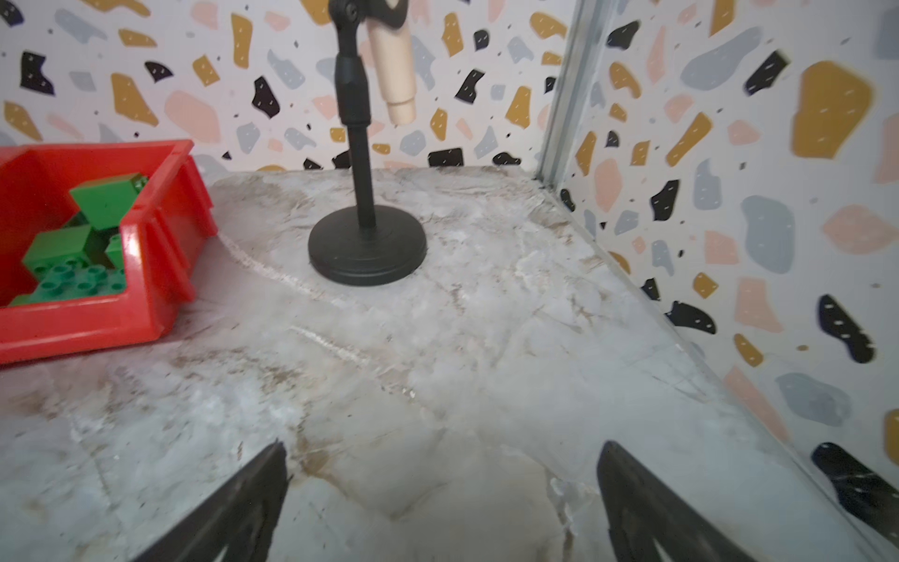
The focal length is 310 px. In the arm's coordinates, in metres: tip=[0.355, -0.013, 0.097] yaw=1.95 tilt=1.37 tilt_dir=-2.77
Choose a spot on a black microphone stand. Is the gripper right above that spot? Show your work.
Black microphone stand: pixel (366, 244)
Spot straight below the gripper: (429, 545)
Offset right in the picture ≈ -0.063 m
Offset up in the picture ≈ 0.201 m
Picture right, in the arm's axes = (cos(yaw), sin(yaw)) = (cos(1.95), sin(1.95)) = (-0.370, 0.929)
Picture up, in the arm's axes = (-sin(yaw), cos(yaw)) = (-0.929, -0.370)
Move = offset right * picture right + offset up * picture up = -0.063 * (-0.370, 0.929) + 0.201 * (-0.929, -0.370) = (-0.163, -0.133) m
Goal = tip + move = (0.355, -0.013) + (-0.163, -0.133) = (0.192, -0.146) m
Length of the move = sqrt((-0.163)^2 + (-0.133)^2) = 0.210 m
Lined up (within 0.02 m)? 0.210 >= 0.02, so no
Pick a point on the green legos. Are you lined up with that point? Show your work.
Green legos: pixel (73, 244)
Spot straight below the gripper: (429, 545)
Offset right in the picture ≈ -0.273 m
Offset up in the picture ≈ 0.158 m
Picture right, in the arm's axes = (cos(yaw), sin(yaw)) = (cos(1.95), sin(1.95)) = (-0.370, 0.929)
Picture up, in the arm's axes = (-sin(yaw), cos(yaw)) = (-0.929, -0.370)
Move = offset right * picture right + offset up * picture up = -0.273 * (-0.370, 0.929) + 0.158 * (-0.929, -0.370) = (-0.046, -0.312) m
Goal = tip + move = (0.355, -0.013) + (-0.046, -0.312) = (0.309, -0.325) m
Length of the move = sqrt((-0.046)^2 + (-0.312)^2) = 0.315 m
Lined up (within 0.02 m)? 0.315 >= 0.02, so no
